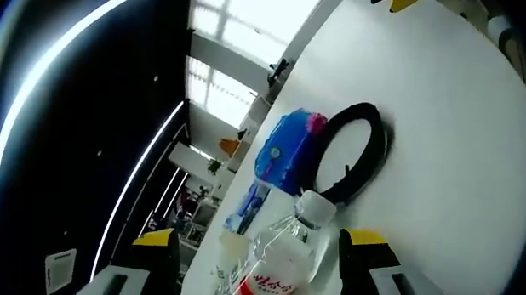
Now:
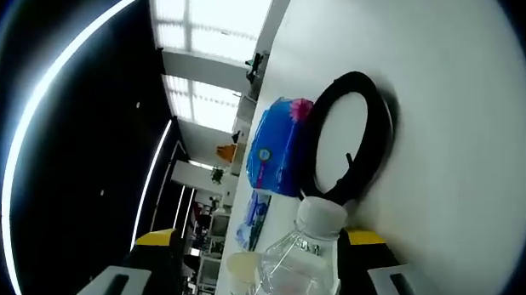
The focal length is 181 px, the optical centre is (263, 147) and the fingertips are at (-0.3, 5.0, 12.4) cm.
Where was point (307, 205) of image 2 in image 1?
[308, 196]
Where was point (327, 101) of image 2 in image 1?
[340, 121]
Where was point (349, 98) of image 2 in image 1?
[358, 122]
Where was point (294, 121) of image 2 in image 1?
[307, 131]
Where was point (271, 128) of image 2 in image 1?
[287, 132]
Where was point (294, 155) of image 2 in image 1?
[301, 159]
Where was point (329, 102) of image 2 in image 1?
[342, 122]
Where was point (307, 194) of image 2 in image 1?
[308, 189]
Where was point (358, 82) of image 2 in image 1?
[369, 112]
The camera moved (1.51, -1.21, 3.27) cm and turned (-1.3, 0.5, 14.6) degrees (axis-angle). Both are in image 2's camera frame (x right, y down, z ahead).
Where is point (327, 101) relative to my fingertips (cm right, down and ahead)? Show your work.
Same point in image 1: (340, 121)
Lens distortion: small
Corrected for the turn = (340, 121) rotated by (1.3, -0.5, -14.6) degrees = (329, 99)
Parallax in x = 329 − 327 = 2 px, too small to triangulate
Depth ≈ 20.1 cm
Right of the camera ≈ 7.5 cm
Down from the camera ≈ -5.5 cm
From the fingertips = (right, down, depth) − fingertips = (7.5, -5.5, 20.1) − (-0.3, 5.0, 12.4) = (7.8, -10.5, 7.7) cm
Between the fingers? no
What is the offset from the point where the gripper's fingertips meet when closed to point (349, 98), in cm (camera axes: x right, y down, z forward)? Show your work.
Same point in image 1: (358, 122)
Lens distortion: too large to triangulate
Depth ≈ 16.6 cm
Right of the camera ≈ 8.8 cm
Down from the camera ≈ -5.1 cm
From the fingertips = (right, down, depth) − fingertips = (8.8, -5.1, 16.6) − (-0.3, 5.0, 12.4) = (9.1, -10.1, 4.2) cm
Between the fingers? no
